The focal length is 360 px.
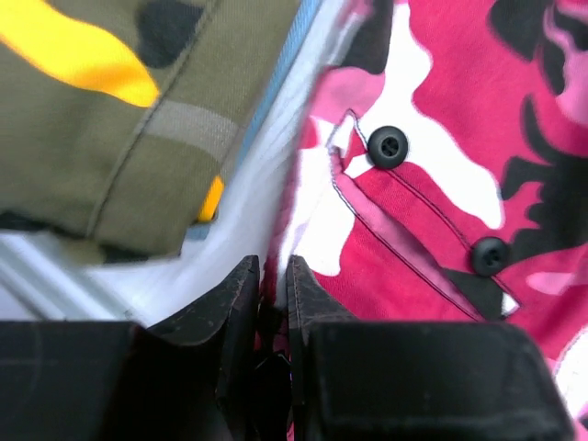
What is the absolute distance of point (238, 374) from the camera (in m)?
0.09

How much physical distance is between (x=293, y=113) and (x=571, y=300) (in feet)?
0.49

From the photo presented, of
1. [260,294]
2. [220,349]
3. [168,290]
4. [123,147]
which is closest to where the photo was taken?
[220,349]

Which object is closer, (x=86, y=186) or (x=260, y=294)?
(x=86, y=186)

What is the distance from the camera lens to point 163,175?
0.11 metres

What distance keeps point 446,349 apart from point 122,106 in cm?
10.8

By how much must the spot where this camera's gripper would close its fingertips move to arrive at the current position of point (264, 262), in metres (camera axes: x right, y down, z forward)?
(-0.006, 0.002, 0.026)

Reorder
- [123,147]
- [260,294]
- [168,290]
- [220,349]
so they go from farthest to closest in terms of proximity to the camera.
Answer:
[168,290] → [260,294] → [123,147] → [220,349]

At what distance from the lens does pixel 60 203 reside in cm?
11.1

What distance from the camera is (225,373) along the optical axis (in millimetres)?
71

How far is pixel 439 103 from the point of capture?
0.15m

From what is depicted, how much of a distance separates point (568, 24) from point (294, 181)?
132 mm

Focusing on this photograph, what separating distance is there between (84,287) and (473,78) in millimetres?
205

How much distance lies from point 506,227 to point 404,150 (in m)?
0.06

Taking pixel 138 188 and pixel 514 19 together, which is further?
pixel 514 19

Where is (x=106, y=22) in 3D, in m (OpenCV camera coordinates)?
(-0.053, -0.059, 0.104)

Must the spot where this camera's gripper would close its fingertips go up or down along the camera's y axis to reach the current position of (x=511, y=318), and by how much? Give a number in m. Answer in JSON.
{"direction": "down", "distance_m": 0.026}

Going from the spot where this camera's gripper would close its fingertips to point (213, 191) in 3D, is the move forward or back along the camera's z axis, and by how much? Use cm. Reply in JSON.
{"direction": "back", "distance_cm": 3.3}

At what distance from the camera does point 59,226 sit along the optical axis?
0.12 meters

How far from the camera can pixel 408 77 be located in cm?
15.6

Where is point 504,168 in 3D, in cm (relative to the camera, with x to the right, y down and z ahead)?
(9.5, -2.4, 15.6)

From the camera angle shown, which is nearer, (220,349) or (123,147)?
(220,349)

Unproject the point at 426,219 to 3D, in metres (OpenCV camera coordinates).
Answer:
(0.062, -0.002, 0.159)

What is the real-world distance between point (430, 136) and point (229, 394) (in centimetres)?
13.3

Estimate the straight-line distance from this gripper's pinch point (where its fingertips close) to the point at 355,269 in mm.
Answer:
38

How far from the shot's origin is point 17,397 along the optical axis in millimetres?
30

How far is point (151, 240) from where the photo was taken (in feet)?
0.38
